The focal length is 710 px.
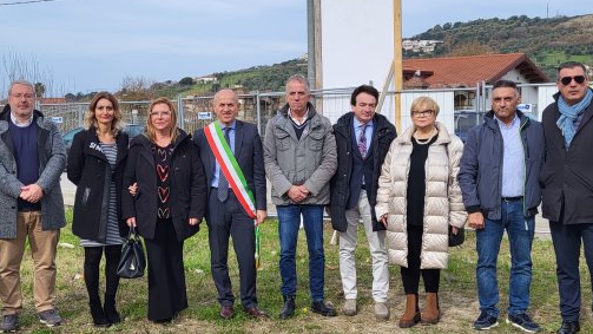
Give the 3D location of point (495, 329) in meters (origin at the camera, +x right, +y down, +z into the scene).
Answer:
(1.66, 1.36, 6.02)

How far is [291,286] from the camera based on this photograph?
6443 millimetres

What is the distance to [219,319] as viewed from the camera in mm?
6323

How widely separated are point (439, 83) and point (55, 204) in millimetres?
32298

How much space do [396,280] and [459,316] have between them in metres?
1.44

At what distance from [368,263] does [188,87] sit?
3341 cm

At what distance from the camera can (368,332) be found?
19.7 feet

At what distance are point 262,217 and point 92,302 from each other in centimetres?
165

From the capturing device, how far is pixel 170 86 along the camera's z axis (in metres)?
42.0

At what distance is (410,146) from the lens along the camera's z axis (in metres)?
5.92

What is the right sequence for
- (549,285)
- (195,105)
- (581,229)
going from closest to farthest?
(581,229), (549,285), (195,105)

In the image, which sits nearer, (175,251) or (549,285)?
(175,251)

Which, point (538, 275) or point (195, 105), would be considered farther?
point (195, 105)

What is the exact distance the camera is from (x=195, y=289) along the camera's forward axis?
295 inches

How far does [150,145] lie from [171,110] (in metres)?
0.36

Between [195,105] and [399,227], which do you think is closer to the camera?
[399,227]

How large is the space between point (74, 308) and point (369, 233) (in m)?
2.93

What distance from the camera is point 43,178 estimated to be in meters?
5.88

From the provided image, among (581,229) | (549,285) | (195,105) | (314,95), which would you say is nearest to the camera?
(581,229)

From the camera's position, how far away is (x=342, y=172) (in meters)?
6.16

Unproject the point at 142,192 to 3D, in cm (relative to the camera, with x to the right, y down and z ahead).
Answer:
(-131, 22, 600)

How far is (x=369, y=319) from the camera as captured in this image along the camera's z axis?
251 inches

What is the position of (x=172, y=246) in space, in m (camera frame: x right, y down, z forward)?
(-1.09, 0.70, 6.25)
